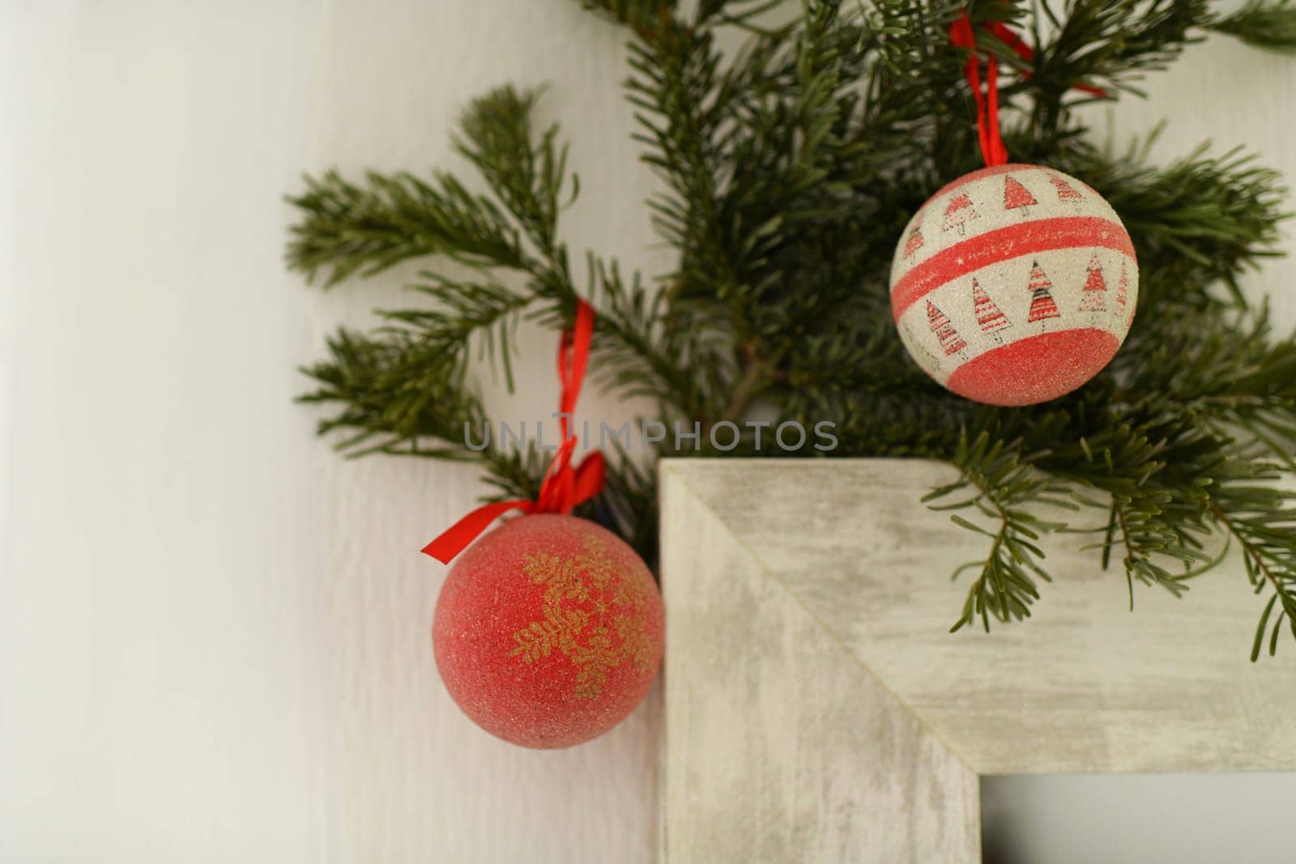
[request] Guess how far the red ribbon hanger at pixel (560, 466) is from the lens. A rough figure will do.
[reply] 345 mm
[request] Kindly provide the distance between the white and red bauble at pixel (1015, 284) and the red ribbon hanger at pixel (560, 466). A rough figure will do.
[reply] 170 mm
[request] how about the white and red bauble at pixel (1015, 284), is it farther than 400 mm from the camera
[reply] No
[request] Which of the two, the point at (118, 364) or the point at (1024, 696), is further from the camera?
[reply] The point at (118, 364)
